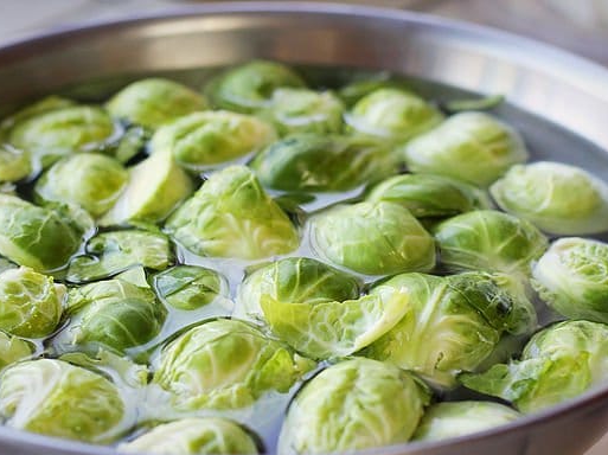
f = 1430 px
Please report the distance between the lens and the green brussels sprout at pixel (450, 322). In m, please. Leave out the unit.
0.360
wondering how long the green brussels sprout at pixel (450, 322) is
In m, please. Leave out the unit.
0.044
